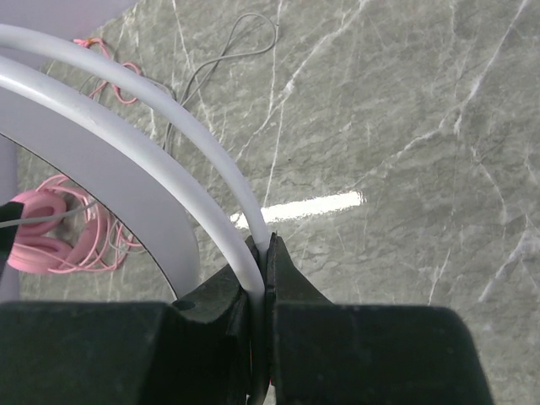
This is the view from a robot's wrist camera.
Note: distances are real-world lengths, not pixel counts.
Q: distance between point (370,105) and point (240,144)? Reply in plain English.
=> My estimate is 19.1 cm.
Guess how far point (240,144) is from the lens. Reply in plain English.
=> The depth is 48.8 cm.
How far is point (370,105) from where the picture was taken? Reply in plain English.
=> Its depth is about 40.2 cm.
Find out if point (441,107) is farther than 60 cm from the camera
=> Nope.
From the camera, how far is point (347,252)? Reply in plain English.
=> I'd say 40.4 cm.
